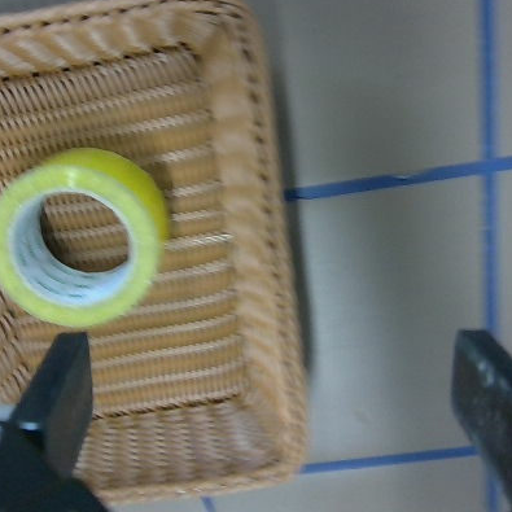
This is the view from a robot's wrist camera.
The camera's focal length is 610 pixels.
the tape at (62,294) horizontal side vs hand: Left.
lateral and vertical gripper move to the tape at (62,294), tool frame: Left by 12.7 centimetres, then down by 7.6 centimetres.
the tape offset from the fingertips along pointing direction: 23.4 centimetres.
